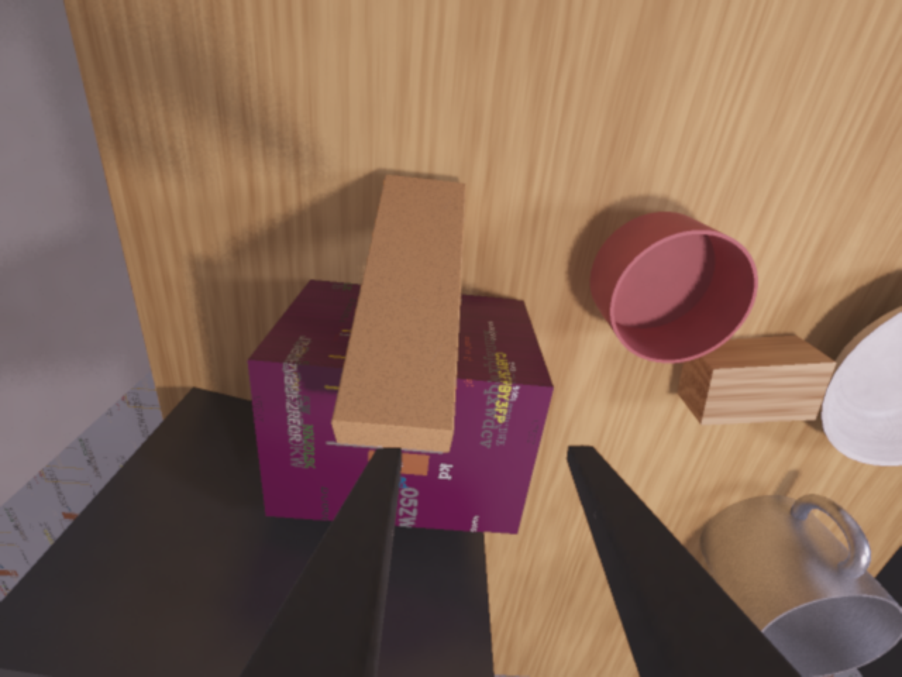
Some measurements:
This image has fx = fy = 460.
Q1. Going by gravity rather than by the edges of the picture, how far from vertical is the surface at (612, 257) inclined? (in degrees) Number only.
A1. 0

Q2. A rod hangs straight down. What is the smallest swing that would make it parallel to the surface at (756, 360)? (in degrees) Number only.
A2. 2

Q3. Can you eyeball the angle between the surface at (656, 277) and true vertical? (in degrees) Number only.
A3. 90

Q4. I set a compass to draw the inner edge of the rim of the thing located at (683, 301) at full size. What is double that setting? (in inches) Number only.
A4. 2.6

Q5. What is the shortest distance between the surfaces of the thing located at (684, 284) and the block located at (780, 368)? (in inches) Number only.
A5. 0.7

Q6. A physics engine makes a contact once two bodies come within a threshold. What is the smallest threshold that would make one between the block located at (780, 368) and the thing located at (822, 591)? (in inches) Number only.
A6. 2.8

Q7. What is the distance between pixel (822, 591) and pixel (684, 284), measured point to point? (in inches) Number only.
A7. 8.0

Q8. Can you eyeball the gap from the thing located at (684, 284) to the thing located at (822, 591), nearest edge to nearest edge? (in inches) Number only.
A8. 6.2

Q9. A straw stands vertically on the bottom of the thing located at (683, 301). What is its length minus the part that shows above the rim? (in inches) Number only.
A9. 1.5

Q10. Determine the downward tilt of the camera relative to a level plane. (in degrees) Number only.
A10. 62

